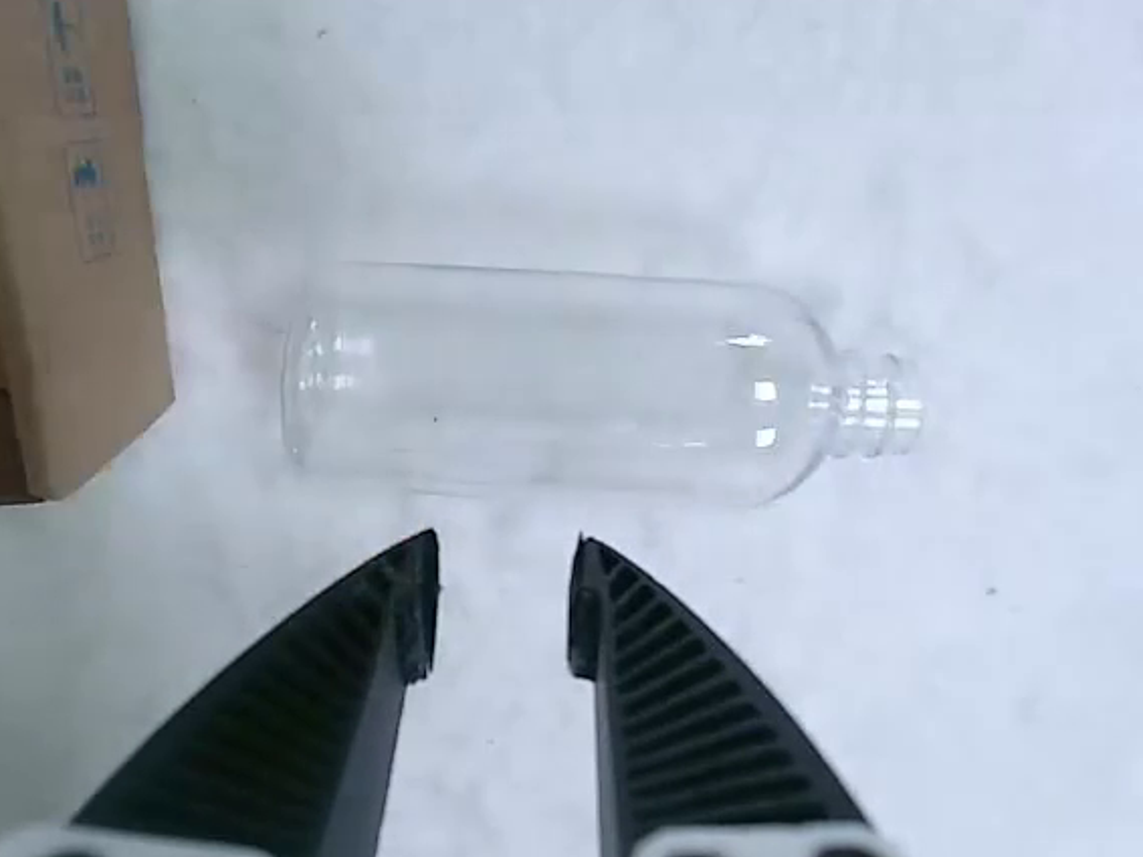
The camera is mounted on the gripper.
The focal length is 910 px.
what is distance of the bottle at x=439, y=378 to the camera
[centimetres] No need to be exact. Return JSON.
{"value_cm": 19}
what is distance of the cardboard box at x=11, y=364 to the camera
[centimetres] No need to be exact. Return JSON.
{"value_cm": 14}
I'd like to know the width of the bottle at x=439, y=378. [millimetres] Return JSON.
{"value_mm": 45}
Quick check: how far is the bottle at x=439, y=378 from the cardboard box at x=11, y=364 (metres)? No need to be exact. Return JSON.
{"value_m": 0.08}
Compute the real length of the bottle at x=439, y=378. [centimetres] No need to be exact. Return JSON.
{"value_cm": 13}
